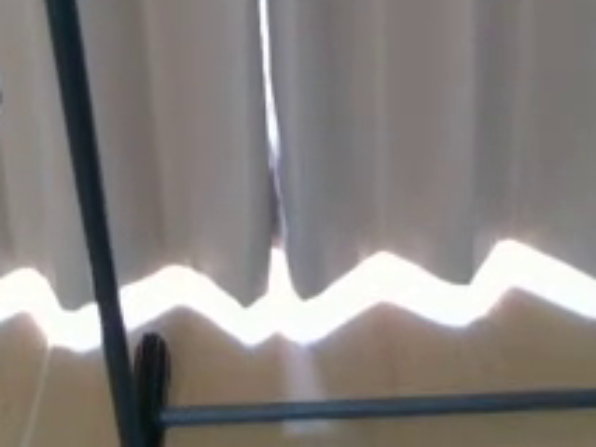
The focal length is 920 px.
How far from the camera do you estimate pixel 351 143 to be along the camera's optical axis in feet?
3.506

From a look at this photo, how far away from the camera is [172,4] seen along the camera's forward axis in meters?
0.947

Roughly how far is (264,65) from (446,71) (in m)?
0.206

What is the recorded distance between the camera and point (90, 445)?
1.049 m

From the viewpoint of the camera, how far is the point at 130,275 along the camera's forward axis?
1134 millimetres

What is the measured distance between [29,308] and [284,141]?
0.414 meters

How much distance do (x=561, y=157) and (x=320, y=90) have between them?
31.4cm

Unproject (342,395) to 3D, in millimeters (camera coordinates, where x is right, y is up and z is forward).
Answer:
(49, -200, 1104)

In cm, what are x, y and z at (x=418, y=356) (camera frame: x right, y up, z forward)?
(14.4, -16.0, 115.1)

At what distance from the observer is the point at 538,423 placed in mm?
1073

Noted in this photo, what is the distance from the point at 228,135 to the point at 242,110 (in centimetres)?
3.9

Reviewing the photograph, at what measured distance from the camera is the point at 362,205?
1125 mm

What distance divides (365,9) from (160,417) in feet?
1.681

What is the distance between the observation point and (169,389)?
109.8 centimetres

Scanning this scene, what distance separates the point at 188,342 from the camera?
115.0 cm

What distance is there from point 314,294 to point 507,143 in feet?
1.007

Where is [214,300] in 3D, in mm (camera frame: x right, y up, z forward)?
(-113, -96, 1187)

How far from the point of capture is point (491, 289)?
1225 millimetres
